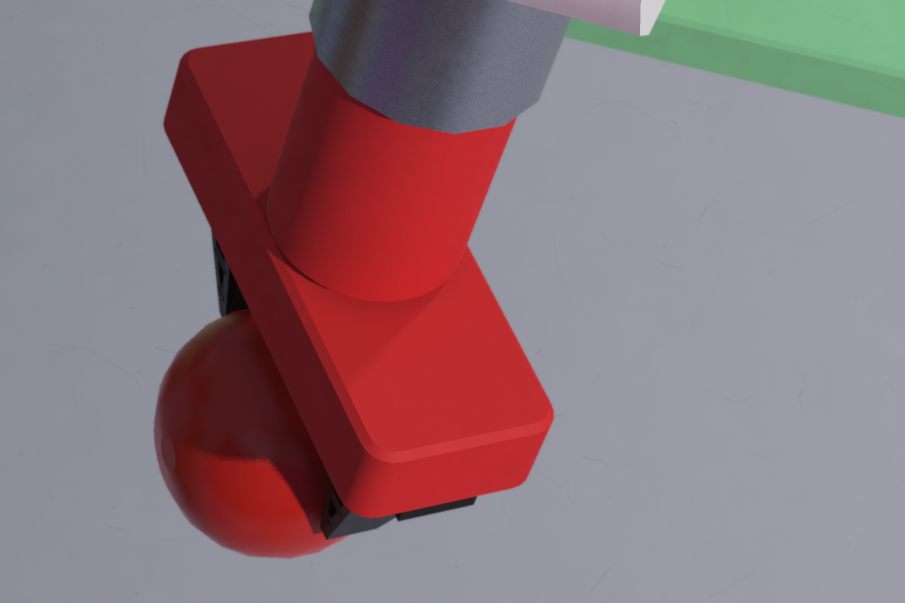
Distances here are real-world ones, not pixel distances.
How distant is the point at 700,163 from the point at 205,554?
456mm

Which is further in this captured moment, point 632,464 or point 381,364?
point 632,464

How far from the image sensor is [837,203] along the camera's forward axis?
7.531 ft

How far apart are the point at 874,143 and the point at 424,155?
1584 mm

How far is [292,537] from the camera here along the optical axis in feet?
2.848

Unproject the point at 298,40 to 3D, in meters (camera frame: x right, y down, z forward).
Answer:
(-0.040, -0.069, 0.865)

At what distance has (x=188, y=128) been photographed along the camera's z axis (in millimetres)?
851

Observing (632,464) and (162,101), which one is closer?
(632,464)

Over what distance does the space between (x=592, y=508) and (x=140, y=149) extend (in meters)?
0.418

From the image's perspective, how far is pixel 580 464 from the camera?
86.00 inches

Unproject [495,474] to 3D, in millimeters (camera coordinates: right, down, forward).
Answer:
(11, 43, 810)

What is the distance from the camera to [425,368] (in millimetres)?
804

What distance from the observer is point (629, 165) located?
2.308 m

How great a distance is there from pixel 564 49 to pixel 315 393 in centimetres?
157.0

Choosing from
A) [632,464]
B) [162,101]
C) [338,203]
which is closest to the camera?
[338,203]

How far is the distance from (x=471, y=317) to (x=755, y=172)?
1.506 metres

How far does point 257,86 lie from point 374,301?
75 millimetres

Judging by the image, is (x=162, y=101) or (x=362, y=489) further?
(x=162, y=101)

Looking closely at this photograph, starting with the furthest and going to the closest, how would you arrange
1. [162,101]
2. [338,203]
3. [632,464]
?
1. [162,101]
2. [632,464]
3. [338,203]

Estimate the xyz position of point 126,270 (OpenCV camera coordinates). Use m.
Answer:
(-0.223, -0.021, 2.255)

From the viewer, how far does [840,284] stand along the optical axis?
7.419ft

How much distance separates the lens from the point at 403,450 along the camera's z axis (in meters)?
0.786

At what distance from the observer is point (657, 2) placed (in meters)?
0.732
